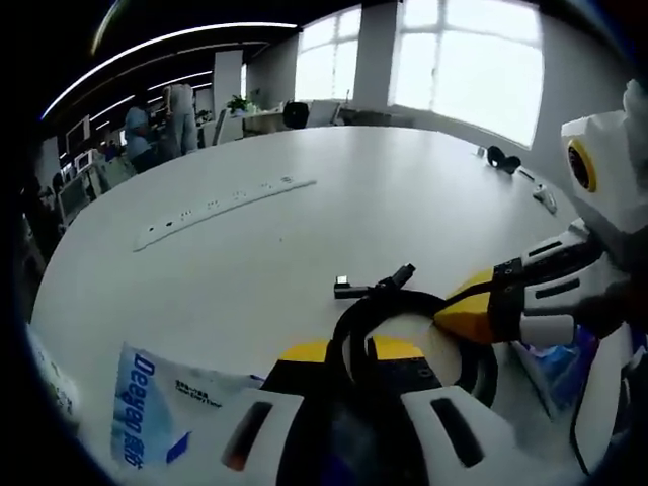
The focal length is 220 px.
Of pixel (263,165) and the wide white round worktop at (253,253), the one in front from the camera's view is the wide white round worktop at (253,253).
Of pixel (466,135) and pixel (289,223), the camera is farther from pixel (466,135).
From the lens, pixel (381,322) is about 15 cm away.
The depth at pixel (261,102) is 432 cm.
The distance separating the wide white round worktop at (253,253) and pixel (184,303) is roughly 8 cm.
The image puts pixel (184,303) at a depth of 14 cm.
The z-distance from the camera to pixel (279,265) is 18 cm.
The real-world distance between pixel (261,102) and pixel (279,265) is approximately 603 cm.
